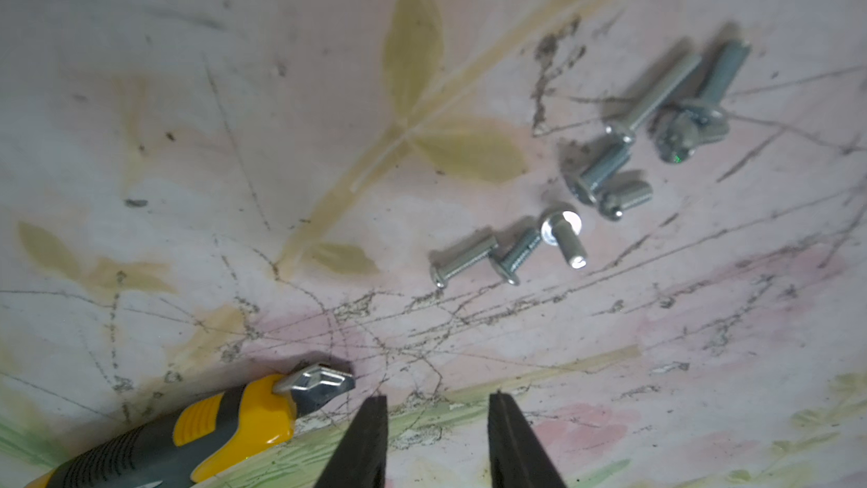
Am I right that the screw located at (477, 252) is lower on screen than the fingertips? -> No
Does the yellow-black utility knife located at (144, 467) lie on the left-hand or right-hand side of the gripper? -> Left
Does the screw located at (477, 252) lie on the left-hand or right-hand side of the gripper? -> Right
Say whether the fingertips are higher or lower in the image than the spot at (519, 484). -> Higher
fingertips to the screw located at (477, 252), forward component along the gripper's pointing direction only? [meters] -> About 0.029 m
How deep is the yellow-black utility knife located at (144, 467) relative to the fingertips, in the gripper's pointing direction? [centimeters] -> About 1.6 cm
